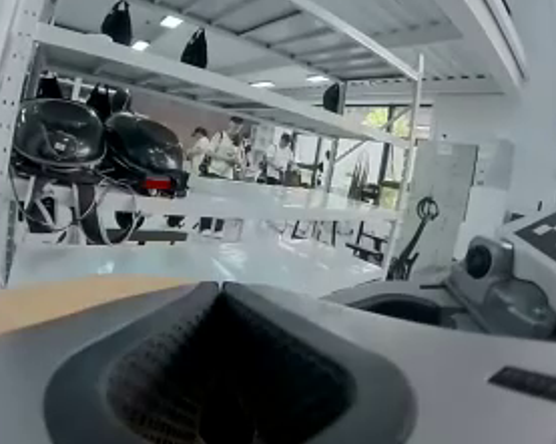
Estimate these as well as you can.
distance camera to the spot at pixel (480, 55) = 268 centimetres.
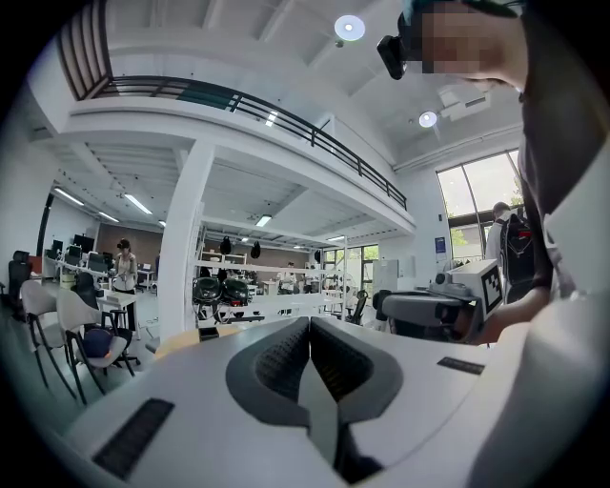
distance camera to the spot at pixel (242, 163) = 152 centimetres.
